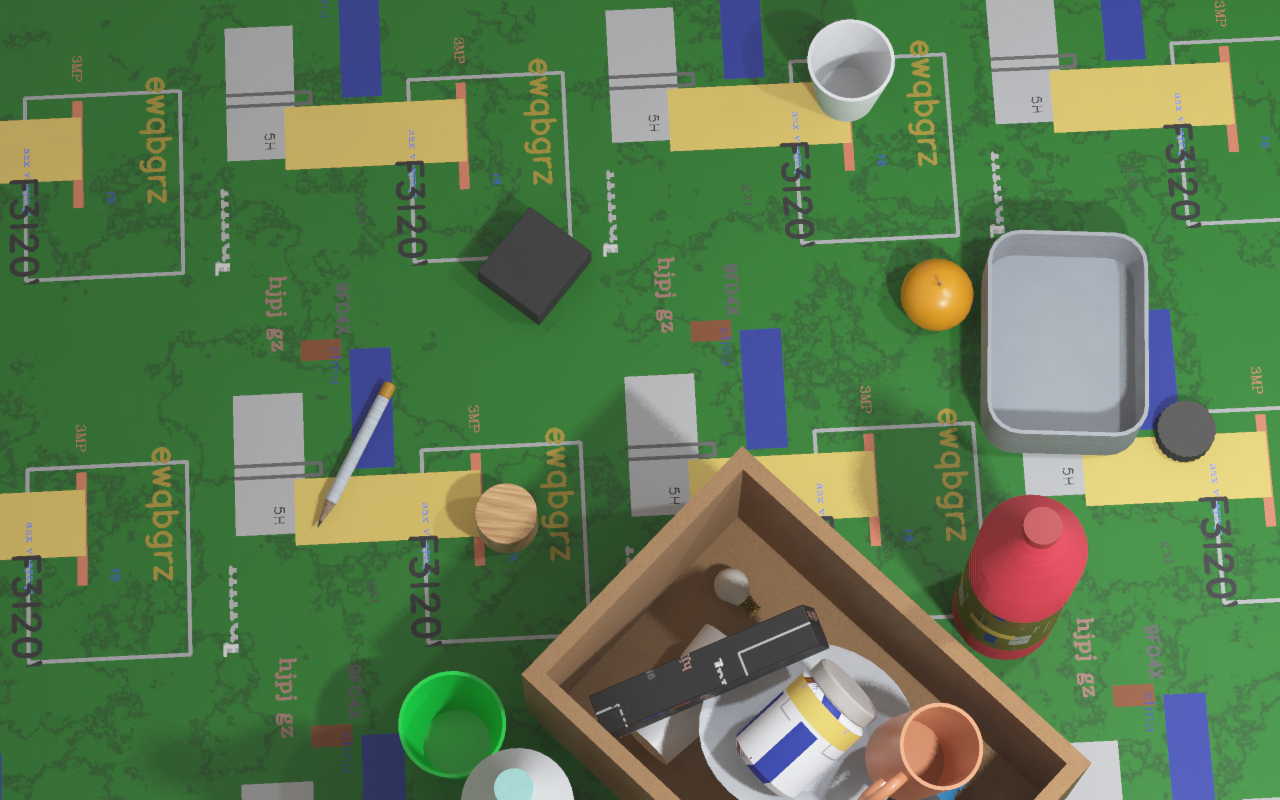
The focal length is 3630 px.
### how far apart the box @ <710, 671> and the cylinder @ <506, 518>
~0.25 meters

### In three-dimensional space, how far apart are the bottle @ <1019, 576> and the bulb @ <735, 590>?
~0.32 meters

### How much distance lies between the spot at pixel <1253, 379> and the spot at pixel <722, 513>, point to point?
~0.49 meters

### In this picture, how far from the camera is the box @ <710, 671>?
~2.94 meters

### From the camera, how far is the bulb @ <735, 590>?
~3.07 meters

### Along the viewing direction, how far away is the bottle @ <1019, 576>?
~2.84 meters

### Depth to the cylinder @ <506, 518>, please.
~3.08 meters

